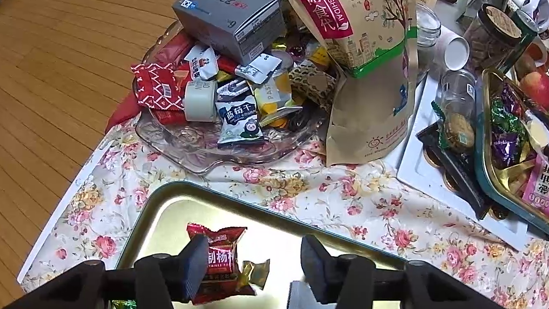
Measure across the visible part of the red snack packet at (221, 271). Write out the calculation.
True span ≈ 6.7 cm
Edge pixels: (218, 230), (223, 298)
Span in pixels = √((223 - 218)² + (298 - 230)²) = 68 px
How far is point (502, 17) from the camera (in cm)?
32.5
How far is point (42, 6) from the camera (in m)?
0.943
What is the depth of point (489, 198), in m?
0.314
